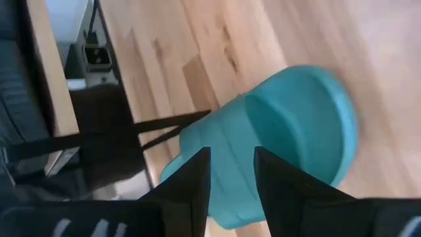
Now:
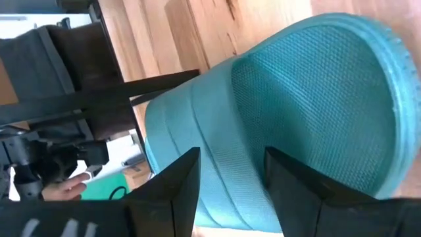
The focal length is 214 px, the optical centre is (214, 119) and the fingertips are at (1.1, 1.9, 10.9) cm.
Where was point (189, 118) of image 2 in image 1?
[220, 137]
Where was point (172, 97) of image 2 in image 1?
[202, 124]
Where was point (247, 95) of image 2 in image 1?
[257, 120]
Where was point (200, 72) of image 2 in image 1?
[211, 110]
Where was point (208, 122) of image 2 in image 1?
[236, 138]
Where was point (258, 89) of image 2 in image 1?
[263, 116]
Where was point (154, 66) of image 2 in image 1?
[169, 111]
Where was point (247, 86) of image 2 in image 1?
[256, 114]
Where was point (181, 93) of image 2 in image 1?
[209, 121]
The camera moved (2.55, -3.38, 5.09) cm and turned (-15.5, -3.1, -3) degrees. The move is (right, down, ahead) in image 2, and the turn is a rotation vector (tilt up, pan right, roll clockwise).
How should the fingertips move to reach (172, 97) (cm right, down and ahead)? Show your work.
Match in image 1: (202, 124)
Lens distortion: small
Corrected for the turn = (202, 124) rotated by (15.5, 3.1, 3) degrees = (215, 65)
Parallax in x = 215 - 172 = 43 px
Pixels from centre = 215 - 214 = 1 px
Depth = (focal length × move right - pixels from centre × move ahead) / parallax = (214 × 2.55 - 1 × 5.09) / 43 = (545.7 - 5.09) / 43 = 540.61 / 43 = 12.6 cm
Right of the camera = (x - centre x) × depth / focal length = (172 - 214) × 12.6 / 214 = -2.5 cm
Down from the camera = (y - centre y) × depth / focal length = (97 - 119) × 12.6 / 214 = -1.3 cm
From the fingertips = (right, down, depth) - fingertips = (-2.5, -1.3, 12.6) - (1.1, 1.9, 10.9) = (-3.6, -3.2, 1.7) cm
Between the fingers? no
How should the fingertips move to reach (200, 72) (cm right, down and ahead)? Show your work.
Match in image 1: (211, 110)
Lens distortion: small
Corrected for the turn = (211, 110) rotated by (15.5, 3.1, 3) degrees = (225, 50)
Parallax in x = 225 - 200 = 25 px
Pixels from centre = 225 - 214 = 11 px
Depth = (focal length × move right - pixels from centre × move ahead) / parallax = (214 × 2.55 - 11 × 5.09) / 25 = (545.7 - 55.99) / 25 = 489.71 / 25 = 19.6 cm
Right of the camera = (x - centre x) × depth / focal length = (200 - 214) × 19.6 / 214 = -1.3 cm
Down from the camera = (y - centre y) × depth / focal length = (72 - 119) × 19.6 / 214 = -4.3 cm
From the fingertips = (right, down, depth) - fingertips = (-1.3, -4.3, 19.6) - (1.1, 1.9, 10.9) = (-2.4, -6.2, 8.7) cm
Between the fingers? no
